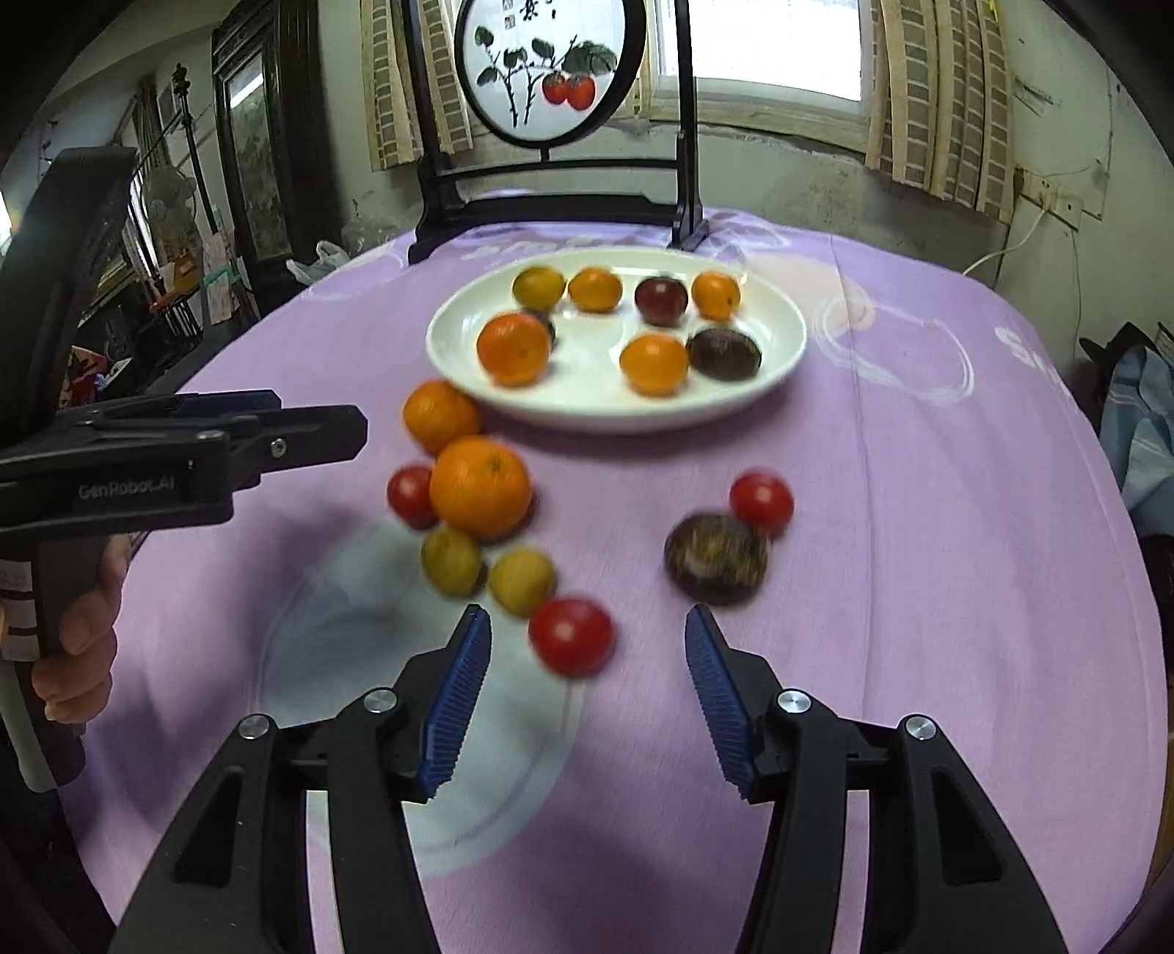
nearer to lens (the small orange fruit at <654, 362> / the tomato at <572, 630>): The tomato.
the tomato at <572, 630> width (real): 29 mm.
